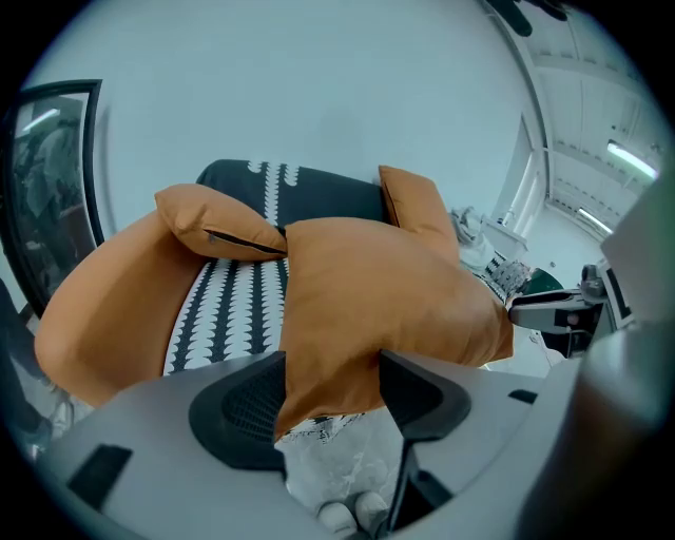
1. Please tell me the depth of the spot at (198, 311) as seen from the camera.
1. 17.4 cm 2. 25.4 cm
2
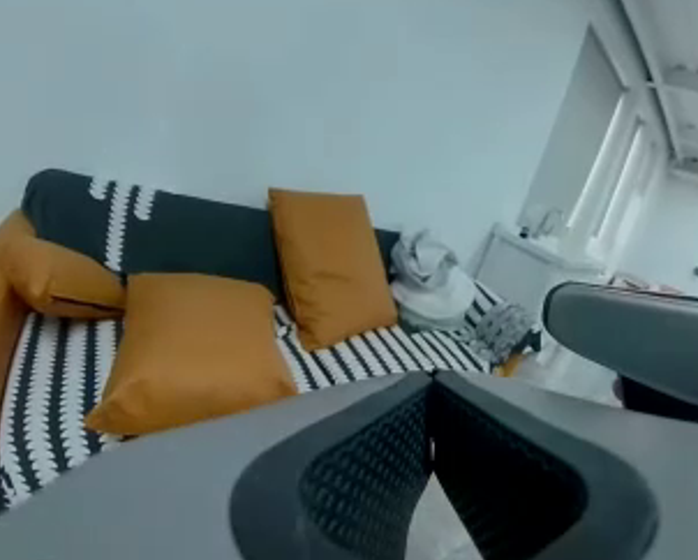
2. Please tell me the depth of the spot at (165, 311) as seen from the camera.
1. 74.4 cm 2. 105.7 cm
1
